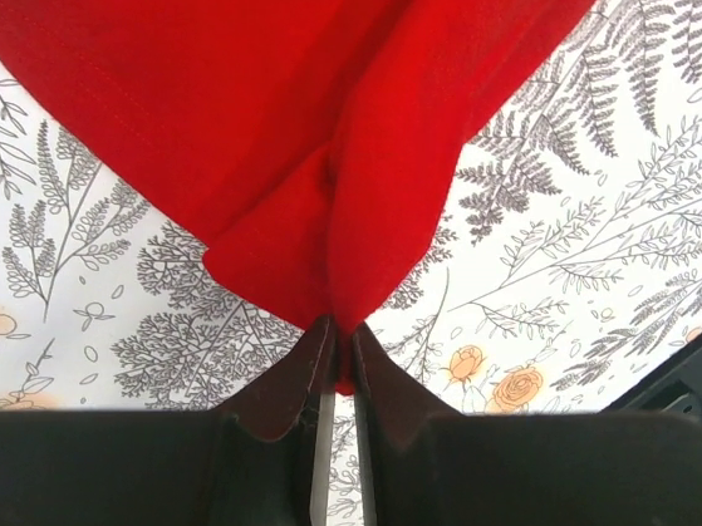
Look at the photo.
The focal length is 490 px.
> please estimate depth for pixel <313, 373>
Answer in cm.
9.9
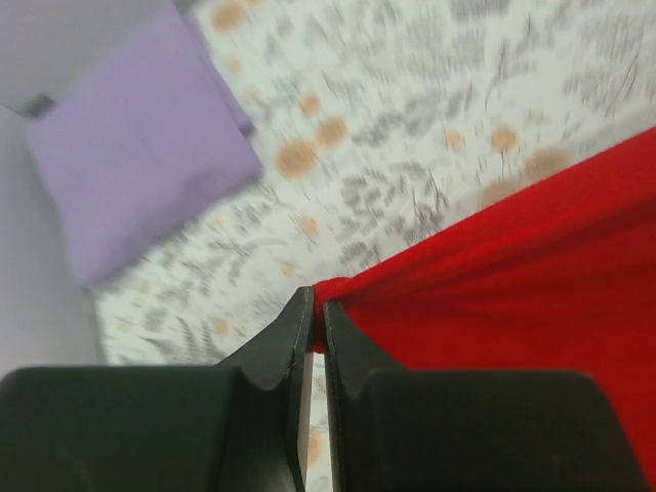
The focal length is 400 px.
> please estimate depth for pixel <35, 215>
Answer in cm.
45.2
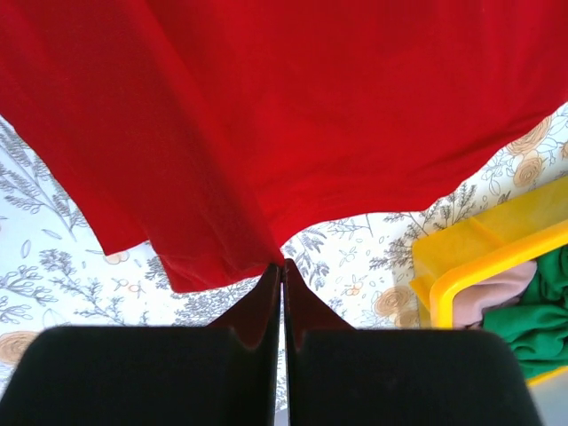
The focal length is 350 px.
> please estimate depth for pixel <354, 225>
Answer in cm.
26.5
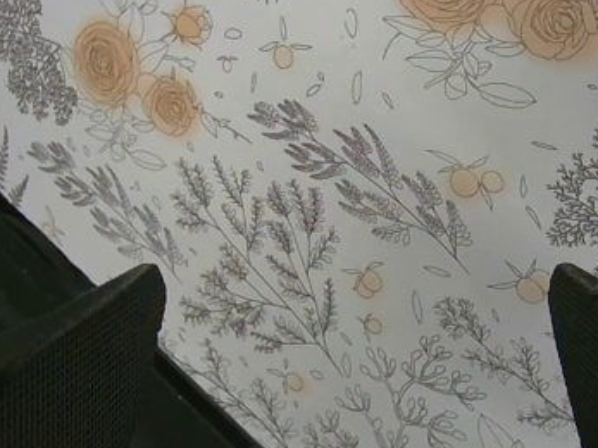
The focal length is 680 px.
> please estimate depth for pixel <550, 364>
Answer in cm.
25.4
